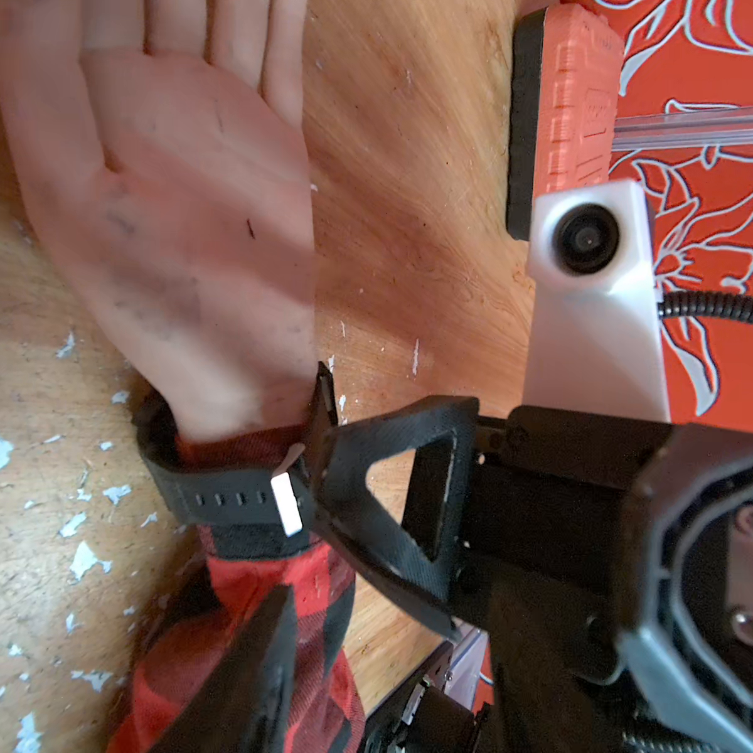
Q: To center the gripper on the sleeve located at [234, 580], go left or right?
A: left
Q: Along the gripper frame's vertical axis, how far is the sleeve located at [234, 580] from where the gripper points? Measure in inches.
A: 1.8 in down
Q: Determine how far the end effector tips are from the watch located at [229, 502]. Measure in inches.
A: 2.5 in
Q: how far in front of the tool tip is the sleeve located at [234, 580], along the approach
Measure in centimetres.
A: 4.1 cm
